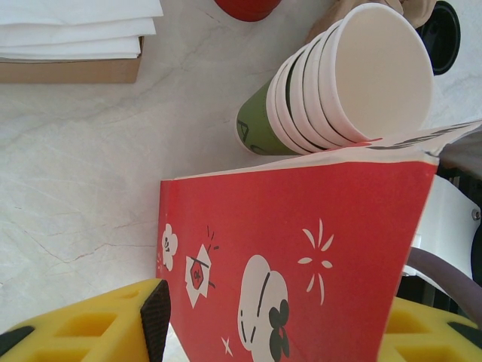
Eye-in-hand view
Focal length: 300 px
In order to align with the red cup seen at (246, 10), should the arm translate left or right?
right
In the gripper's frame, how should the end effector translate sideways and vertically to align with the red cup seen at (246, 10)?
0.4 in right / 3.9 in up
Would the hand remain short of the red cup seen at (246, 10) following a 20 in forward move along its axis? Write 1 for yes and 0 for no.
0
